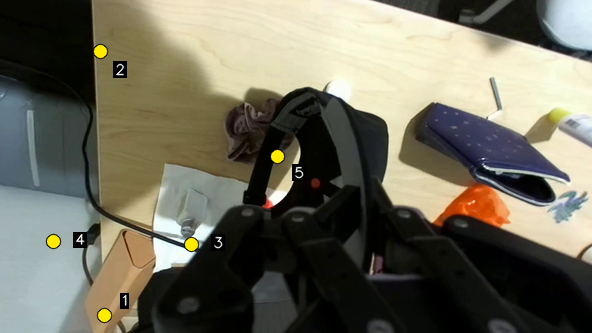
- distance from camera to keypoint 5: 48.0 centimeters.
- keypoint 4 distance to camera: 100.4 centimeters.
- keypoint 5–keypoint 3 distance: 19.6 centimeters.
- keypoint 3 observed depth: 52.5 centimeters.
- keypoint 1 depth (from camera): 51.4 centimeters.
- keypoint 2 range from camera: 38.3 centimeters.
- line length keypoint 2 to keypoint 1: 38.0 centimeters.
